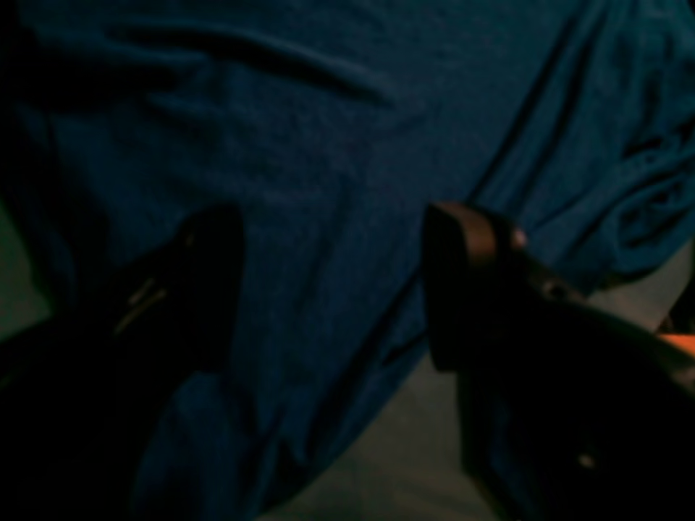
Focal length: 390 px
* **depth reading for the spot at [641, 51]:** 28.5 cm
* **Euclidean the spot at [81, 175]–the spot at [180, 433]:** 11.2 cm
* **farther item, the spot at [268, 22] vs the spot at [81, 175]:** the spot at [268, 22]
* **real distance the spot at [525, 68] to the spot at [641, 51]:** 10.3 cm
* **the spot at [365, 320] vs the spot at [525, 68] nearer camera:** the spot at [365, 320]
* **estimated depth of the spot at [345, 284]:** 19.2 cm
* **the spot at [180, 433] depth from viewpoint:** 15.9 cm
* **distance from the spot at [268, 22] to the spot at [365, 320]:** 15.6 cm
